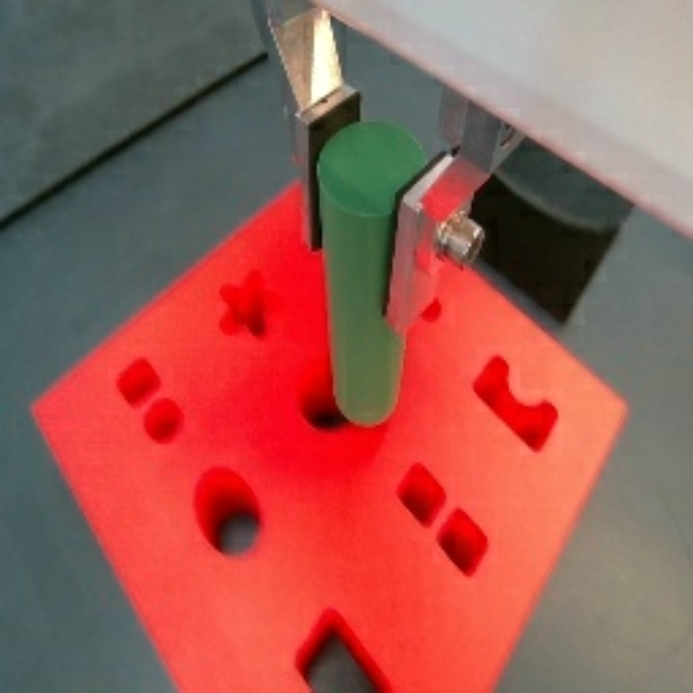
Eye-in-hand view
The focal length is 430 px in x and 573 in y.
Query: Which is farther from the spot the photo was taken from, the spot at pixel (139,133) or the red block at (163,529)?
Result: spot at pixel (139,133)
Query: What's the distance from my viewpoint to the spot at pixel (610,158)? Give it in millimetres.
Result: 64
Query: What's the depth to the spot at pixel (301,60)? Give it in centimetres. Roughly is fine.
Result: 12
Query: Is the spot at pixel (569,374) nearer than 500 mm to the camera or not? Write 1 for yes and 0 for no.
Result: 1
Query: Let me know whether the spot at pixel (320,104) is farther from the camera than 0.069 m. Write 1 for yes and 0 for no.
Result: 1
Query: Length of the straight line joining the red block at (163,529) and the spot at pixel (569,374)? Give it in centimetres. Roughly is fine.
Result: 22
